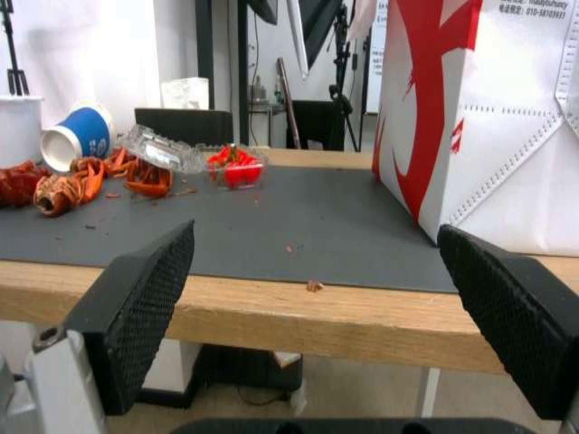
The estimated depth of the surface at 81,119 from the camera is 53.2cm.
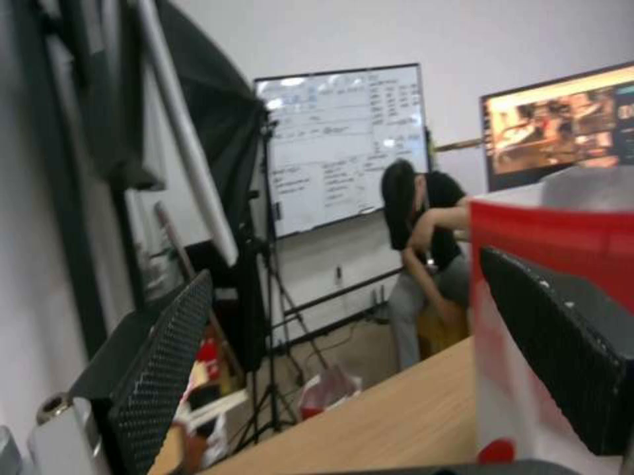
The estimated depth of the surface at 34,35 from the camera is 51.4cm.
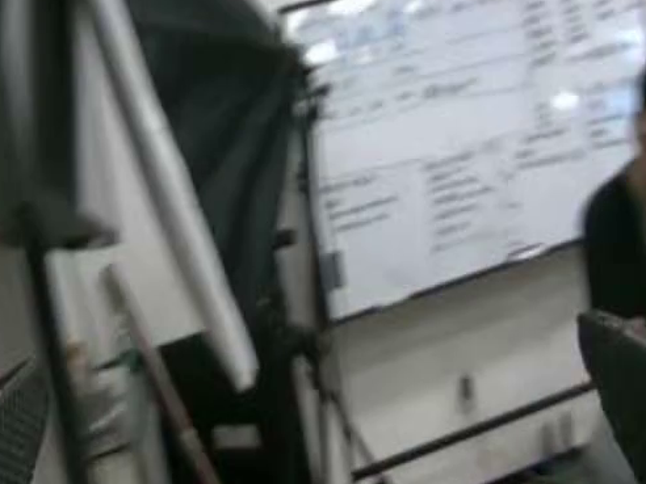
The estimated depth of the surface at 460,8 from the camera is 253.8cm.
